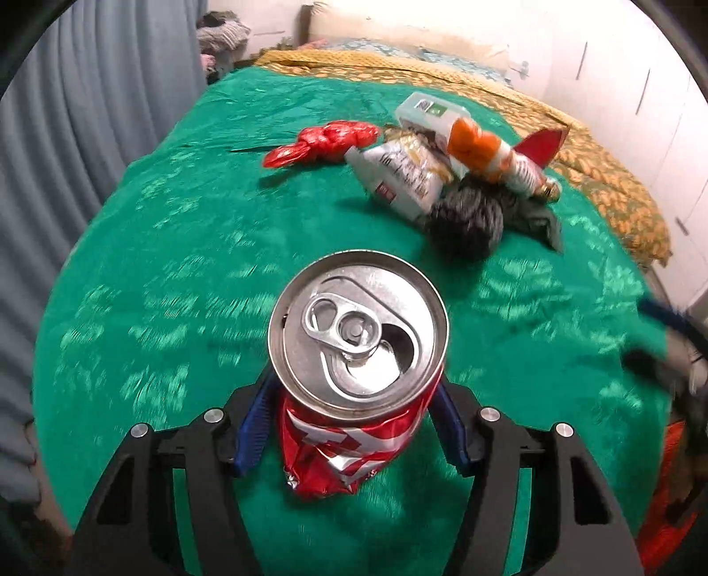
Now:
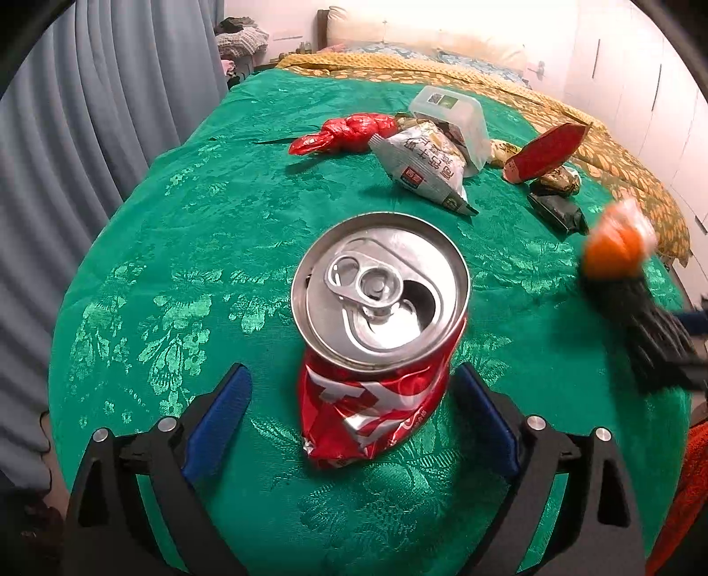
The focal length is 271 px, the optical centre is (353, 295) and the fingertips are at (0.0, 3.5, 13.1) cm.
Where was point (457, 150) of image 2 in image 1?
[438, 164]
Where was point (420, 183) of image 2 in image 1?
[393, 199]
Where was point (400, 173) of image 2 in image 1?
[374, 189]
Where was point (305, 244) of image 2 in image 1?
[280, 271]
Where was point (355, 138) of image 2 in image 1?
[331, 150]
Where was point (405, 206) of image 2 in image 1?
[380, 224]
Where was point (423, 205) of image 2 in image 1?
[397, 224]
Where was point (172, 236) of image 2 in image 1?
[145, 258]
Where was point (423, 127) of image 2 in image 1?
[403, 142]
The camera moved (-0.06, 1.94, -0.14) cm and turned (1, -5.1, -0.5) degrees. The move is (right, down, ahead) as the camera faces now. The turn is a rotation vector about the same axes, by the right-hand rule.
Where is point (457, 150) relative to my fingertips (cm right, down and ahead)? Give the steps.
Match in image 1: (438, 164)
Lens distortion: too large to triangulate
Depth ≈ 18.8 cm
Right of the camera ≈ 8.6 cm
Down from the camera ≈ -11.9 cm
Offset = (right, down, depth) - fingertips = (8.6, -11.9, 18.8) - (0.0, 3.5, 13.1) = (8.6, -15.4, 5.7) cm
Between the fingers? no
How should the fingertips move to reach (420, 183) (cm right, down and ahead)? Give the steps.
Match in image 1: (393, 199)
Lens distortion: too large to triangulate
Depth ≈ 18.8 cm
Right of the camera ≈ 5.0 cm
Down from the camera ≈ -8.5 cm
Offset = (right, down, depth) - fingertips = (5.0, -8.5, 18.8) - (0.0, 3.5, 13.1) = (5.0, -12.0, 5.7) cm
Between the fingers? no
